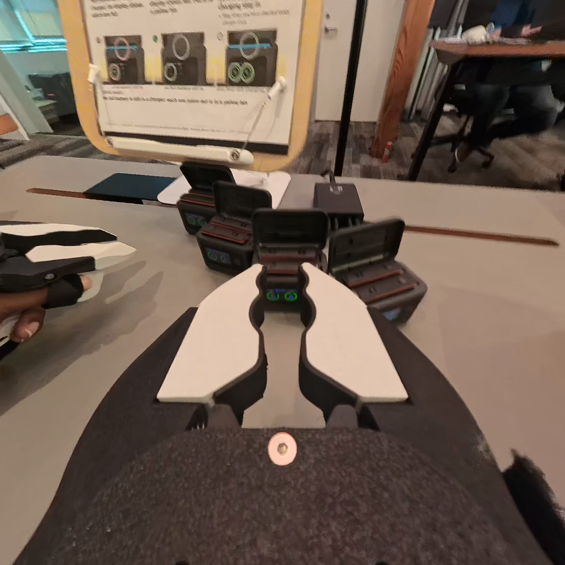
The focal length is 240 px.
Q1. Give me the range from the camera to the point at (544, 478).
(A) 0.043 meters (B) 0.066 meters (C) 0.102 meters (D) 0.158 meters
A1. (D) 0.158 meters

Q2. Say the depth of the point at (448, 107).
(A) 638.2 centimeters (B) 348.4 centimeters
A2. (B) 348.4 centimeters

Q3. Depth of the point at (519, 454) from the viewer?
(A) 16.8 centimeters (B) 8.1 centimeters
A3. (A) 16.8 centimeters

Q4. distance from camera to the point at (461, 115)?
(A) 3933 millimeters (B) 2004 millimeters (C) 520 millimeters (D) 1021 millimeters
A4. (B) 2004 millimeters

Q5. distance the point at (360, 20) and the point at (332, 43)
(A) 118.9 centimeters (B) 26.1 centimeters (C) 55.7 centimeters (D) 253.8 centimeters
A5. (D) 253.8 centimeters

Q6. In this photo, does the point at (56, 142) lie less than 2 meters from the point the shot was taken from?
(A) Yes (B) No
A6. (B) No

